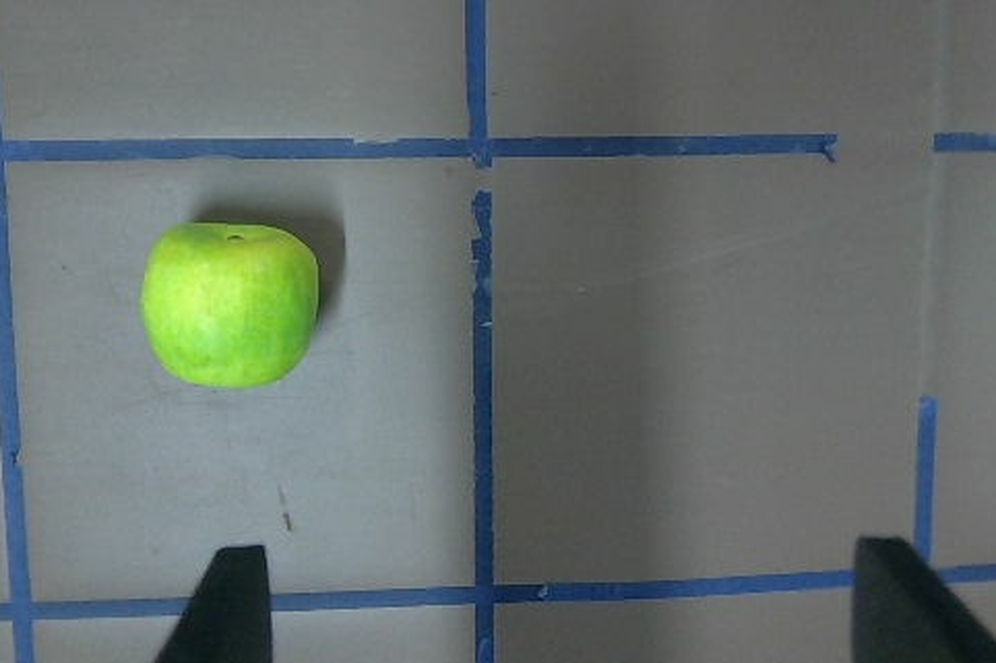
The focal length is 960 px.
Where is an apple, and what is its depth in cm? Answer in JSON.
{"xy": [230, 292], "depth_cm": 41.2}
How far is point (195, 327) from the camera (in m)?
0.411
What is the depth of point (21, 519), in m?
0.491
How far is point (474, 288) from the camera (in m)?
0.492
